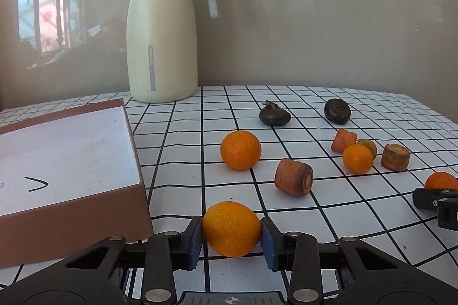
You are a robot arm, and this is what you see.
If the camera may only move in a straight line, which of the cream thermos jug @ (162, 34) or the carrot stub @ (293, 177) is the longer trip to bump?
A: the cream thermos jug B: the carrot stub
A

If two balls were rolled at equal speed straight from the camera, one to the cream thermos jug @ (162, 34) and one to the carrot stub @ (293, 177), which object would be hit later, the cream thermos jug @ (162, 34) or the carrot stub @ (293, 177)?
A: the cream thermos jug B: the carrot stub
A

Trimming the image upward from its lower edge, which of the carrot stub @ (293, 177) or the small orange citrus @ (231, 228) is the last to be trimmed off?
A: the carrot stub B: the small orange citrus
A

Tap the small orange citrus @ (231, 228) on its right side, camera view. Does the small orange citrus @ (231, 228) end up farther or closer, relative to the cream thermos jug @ (162, 34)?
A: closer B: farther
A

If the frame were rotated by two half-turns, where would the small orange citrus @ (231, 228) sit relative to the cream thermos jug @ (162, 34), right or left?
A: left B: right
B

